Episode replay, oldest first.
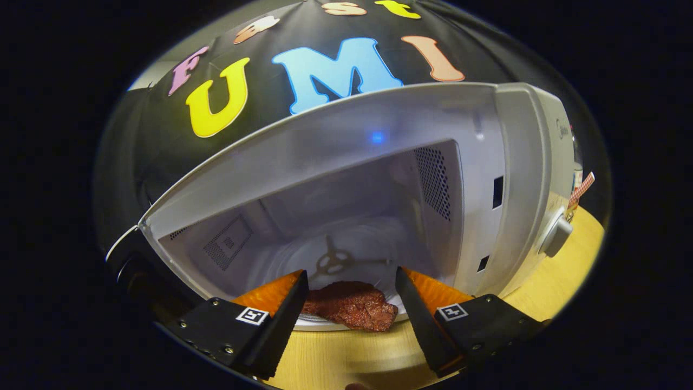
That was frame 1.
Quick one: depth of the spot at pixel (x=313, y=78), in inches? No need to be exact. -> 15 inches
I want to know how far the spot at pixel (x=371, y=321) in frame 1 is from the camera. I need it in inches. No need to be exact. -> 5 inches
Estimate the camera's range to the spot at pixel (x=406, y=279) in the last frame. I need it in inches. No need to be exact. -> 5 inches
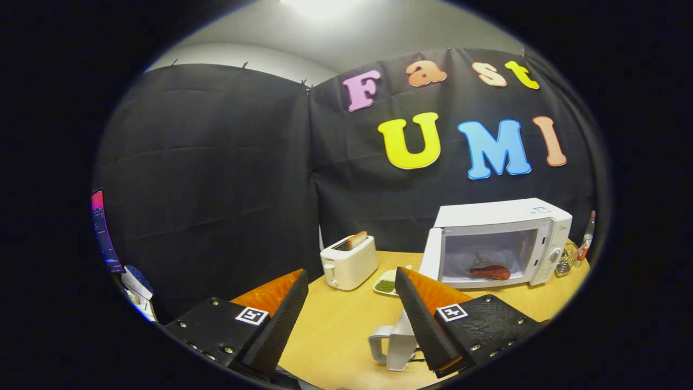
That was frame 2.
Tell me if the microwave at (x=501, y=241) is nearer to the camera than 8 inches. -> no
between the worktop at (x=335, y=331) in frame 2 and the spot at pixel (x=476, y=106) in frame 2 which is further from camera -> the spot at pixel (x=476, y=106) in frame 2
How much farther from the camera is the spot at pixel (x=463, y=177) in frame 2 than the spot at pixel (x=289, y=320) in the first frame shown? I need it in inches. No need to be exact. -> 24 inches
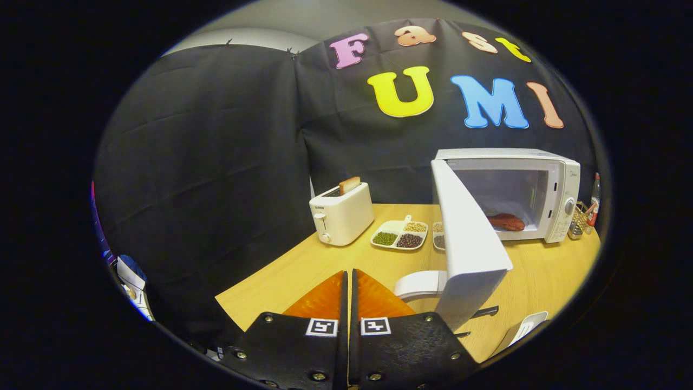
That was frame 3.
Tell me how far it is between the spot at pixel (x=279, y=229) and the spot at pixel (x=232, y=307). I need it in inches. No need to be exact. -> 21 inches
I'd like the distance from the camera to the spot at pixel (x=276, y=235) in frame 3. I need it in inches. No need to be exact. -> 31 inches
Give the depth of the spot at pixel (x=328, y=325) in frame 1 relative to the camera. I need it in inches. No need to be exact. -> 6 inches
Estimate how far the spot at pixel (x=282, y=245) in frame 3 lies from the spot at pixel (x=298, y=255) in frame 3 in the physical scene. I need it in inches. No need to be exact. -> 14 inches
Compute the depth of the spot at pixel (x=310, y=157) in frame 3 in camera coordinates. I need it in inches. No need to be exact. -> 36 inches
